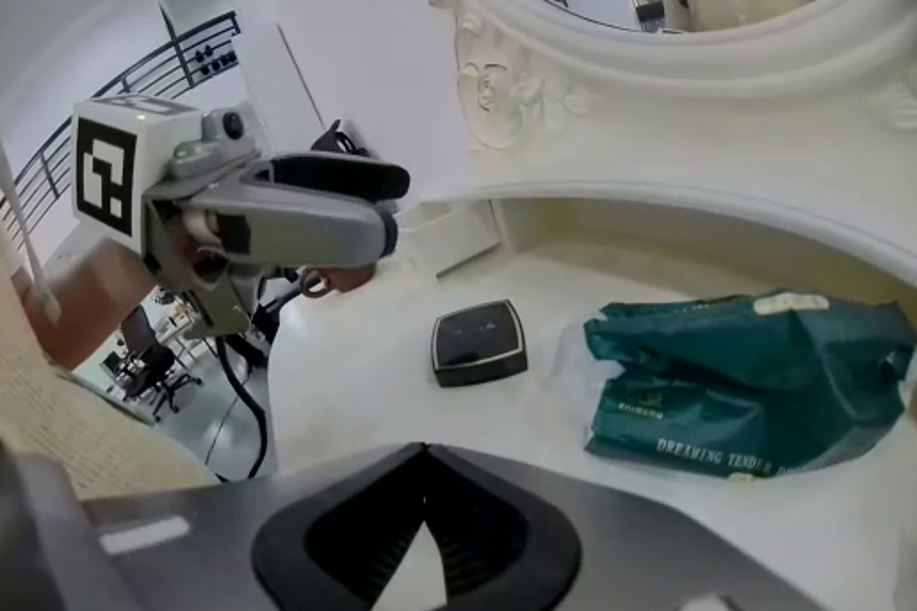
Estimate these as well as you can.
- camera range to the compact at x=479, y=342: 7.2 inches
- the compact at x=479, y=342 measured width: 2.5 inches
